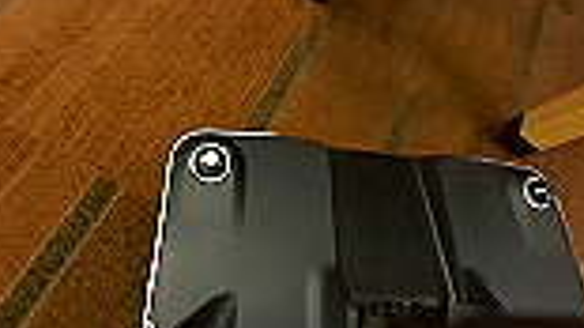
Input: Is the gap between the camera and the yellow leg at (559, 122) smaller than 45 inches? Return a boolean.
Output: true
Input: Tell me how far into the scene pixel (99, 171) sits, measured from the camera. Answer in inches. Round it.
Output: approximately 26 inches
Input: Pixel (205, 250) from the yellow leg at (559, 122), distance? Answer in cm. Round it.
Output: approximately 89 centimetres
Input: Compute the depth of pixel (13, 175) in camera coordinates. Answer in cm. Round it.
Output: approximately 62 centimetres
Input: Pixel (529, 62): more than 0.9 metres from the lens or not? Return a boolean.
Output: true
